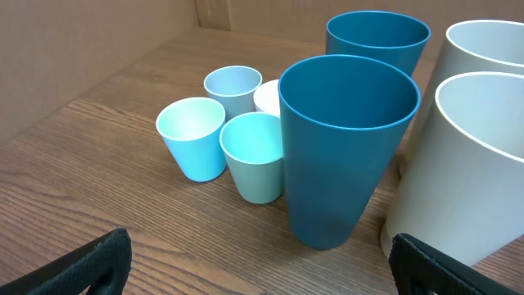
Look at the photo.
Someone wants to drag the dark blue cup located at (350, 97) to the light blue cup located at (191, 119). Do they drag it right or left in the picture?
Left.
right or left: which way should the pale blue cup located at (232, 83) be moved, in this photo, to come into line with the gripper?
Right.
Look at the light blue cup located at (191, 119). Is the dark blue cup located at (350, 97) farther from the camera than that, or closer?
Closer.
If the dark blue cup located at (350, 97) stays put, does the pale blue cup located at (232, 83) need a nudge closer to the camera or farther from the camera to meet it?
Closer.
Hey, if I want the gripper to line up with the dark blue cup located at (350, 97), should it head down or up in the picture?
Up.
